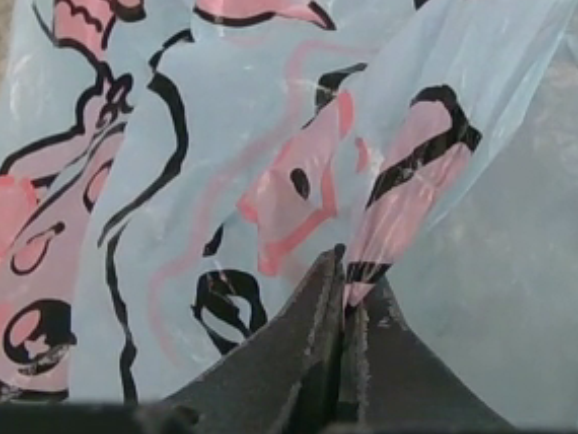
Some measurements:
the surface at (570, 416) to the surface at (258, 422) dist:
22.0 cm
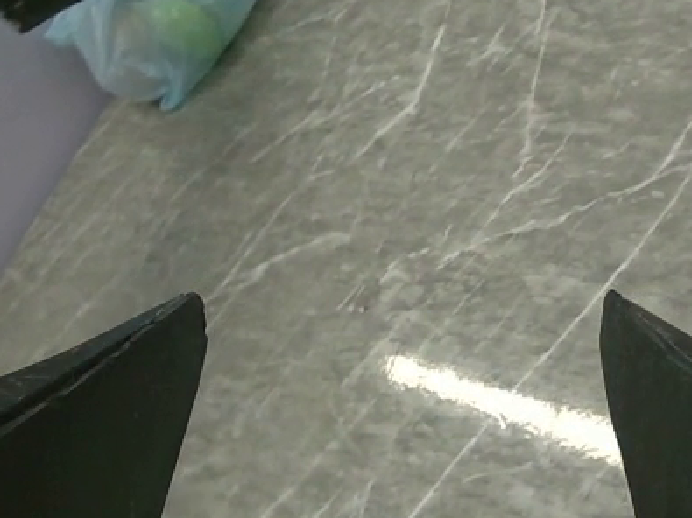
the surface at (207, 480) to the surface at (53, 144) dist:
52.2 cm
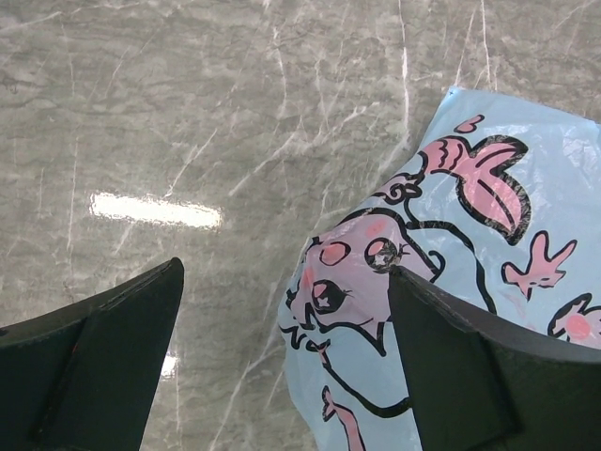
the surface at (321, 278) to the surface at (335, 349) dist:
4.3 cm
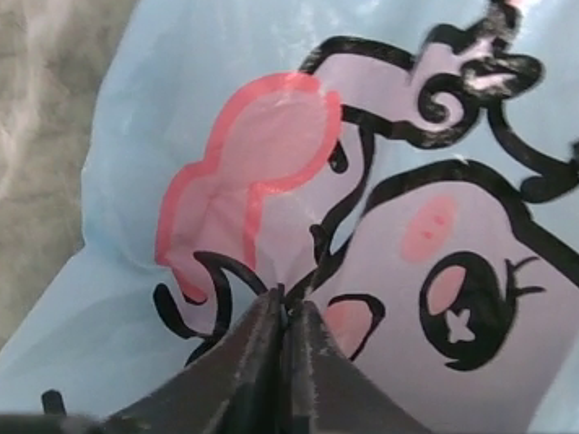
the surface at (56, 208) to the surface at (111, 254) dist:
1.6 cm
